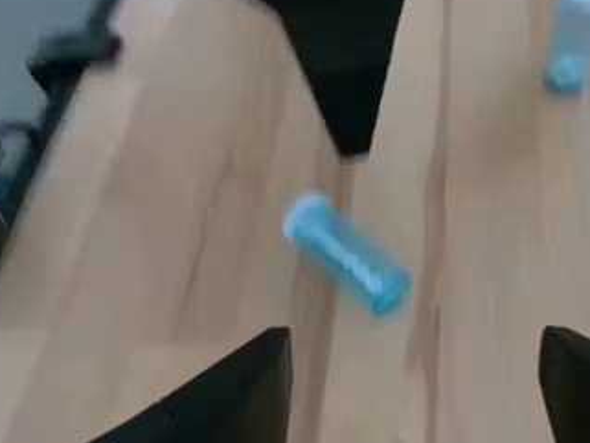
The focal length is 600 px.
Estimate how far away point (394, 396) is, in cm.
24.9
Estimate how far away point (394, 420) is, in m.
0.244
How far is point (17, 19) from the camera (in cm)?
184.5
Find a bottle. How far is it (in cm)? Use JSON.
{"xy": [368, 272], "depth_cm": 26.0}
